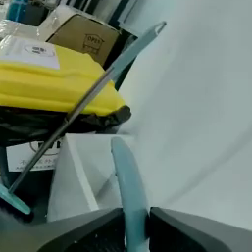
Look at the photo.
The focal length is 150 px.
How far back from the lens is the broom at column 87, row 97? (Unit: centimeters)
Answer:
Looking through the camera, the broom at column 87, row 97 is about 29.1 cm away.
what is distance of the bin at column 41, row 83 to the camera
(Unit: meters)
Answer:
The range from the camera to the bin at column 41, row 83 is 0.287 m.
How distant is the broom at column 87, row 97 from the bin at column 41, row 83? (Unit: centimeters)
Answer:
The Euclidean distance from the bin at column 41, row 83 to the broom at column 87, row 97 measures 10.5 cm.
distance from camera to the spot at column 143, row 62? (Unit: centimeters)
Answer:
From the lens, the spot at column 143, row 62 is about 38.8 cm away.
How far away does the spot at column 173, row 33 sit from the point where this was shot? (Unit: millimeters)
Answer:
Seen from the camera, the spot at column 173, row 33 lies at a depth of 321 mm.
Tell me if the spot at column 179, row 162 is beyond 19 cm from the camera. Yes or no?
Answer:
yes
